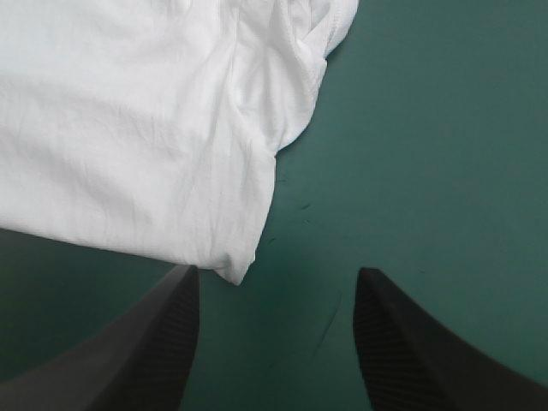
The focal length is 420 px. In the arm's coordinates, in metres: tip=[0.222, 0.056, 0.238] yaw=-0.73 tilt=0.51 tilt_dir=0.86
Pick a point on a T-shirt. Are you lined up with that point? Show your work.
T-shirt: pixel (149, 113)
Where the gripper would land: (275, 268)
Error right in the picture ≈ -0.086 m
Error up in the picture ≈ 0.100 m
Picture right, in the arm's axes = (cos(yaw), sin(yaw)) = (cos(-0.73), sin(-0.73)) = (0.745, -0.667)
Picture up, in the arm's axes = (-sin(yaw), cos(yaw)) = (0.667, 0.745)
Move = error right · picture right + error up · picture up = -0.086 · (0.745, -0.667) + 0.100 · (0.667, 0.745) = (0.003, 0.132) m
Goal = tip + move = (0.222, 0.056) + (0.003, 0.132) = (0.225, 0.188) m
Length of the move = √(0.003² + 0.132²) = 0.132 m
Lined up (within 0.02 m)? 0.132 ≥ 0.02, so no
